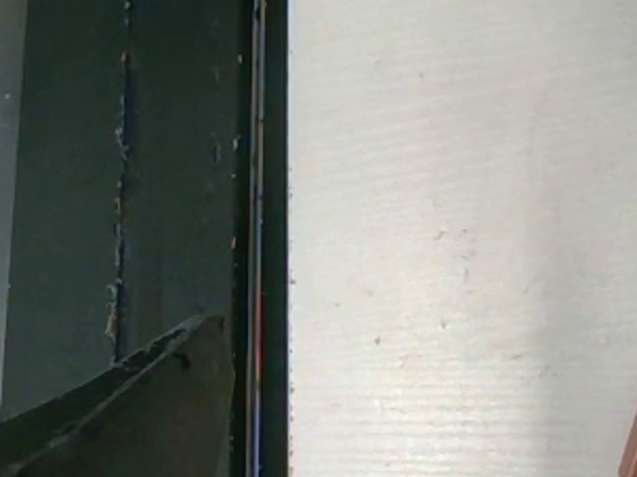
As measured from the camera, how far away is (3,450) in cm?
9.6

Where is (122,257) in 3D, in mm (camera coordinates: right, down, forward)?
(-88, 9, 436)

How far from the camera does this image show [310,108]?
0.399 meters

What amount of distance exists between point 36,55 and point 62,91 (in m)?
0.028

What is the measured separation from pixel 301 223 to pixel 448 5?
0.111m

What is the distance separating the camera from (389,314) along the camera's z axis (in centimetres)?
36.7

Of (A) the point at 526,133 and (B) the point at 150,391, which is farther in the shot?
(A) the point at 526,133

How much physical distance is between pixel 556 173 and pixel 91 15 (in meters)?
0.252

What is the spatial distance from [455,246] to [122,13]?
0.211m

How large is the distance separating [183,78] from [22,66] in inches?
4.02

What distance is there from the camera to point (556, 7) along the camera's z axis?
1.146 feet

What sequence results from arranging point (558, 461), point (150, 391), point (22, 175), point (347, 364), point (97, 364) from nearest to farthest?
1. point (150, 391)
2. point (558, 461)
3. point (347, 364)
4. point (97, 364)
5. point (22, 175)

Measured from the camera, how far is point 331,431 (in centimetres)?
37.2

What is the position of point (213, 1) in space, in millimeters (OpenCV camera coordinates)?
(-47, -111, 432)

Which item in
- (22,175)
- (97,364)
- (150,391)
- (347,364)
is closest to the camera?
(150,391)

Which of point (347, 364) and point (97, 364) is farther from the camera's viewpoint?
point (97, 364)

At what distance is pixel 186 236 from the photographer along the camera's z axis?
0.421 metres

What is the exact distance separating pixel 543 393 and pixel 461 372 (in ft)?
0.110

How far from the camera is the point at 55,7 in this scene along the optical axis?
0.480 metres

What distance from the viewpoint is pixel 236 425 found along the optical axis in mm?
395

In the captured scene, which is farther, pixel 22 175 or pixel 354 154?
pixel 22 175

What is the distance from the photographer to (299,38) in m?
0.406

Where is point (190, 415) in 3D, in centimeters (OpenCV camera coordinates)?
(-1.7, 2.4, 13.0)
